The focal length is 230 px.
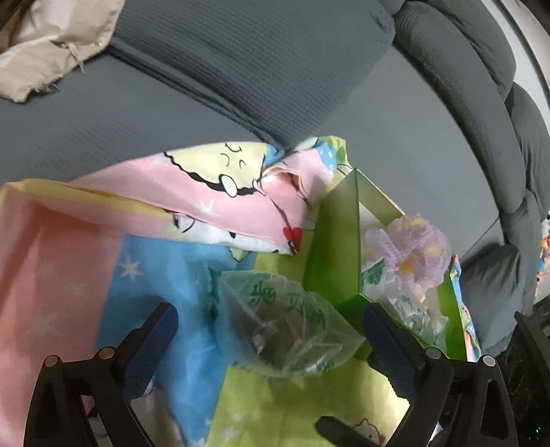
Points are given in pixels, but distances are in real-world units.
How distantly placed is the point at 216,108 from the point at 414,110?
444 millimetres

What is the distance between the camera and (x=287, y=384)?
13.9 centimetres

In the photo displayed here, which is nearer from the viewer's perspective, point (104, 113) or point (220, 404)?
point (220, 404)

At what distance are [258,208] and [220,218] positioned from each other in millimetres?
55

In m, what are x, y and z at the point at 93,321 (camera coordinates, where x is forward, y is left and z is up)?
(0.084, 0.095, -0.049)

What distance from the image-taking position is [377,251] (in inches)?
9.31

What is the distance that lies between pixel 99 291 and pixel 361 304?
158 mm

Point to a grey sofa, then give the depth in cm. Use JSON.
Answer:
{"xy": [236, 77], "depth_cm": 25.1}

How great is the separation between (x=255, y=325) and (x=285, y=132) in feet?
0.924

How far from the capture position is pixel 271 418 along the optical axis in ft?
0.385

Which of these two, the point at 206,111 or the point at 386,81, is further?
the point at 386,81

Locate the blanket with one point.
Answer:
(68,268)

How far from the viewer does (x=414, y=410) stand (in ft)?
0.127

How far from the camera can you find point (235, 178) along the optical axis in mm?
221

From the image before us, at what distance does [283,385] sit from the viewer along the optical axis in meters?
0.138

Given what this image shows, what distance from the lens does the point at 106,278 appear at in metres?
0.099

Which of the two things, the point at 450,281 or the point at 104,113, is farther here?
the point at 450,281

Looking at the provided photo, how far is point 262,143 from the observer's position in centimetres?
29.5

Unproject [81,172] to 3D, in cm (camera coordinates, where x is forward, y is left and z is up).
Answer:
(12.8, 14.9, 4.3)

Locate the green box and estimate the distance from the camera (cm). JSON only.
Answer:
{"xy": [333, 253], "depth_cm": 19.5}

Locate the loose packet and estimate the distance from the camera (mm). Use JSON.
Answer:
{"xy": [288, 324], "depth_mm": 112}
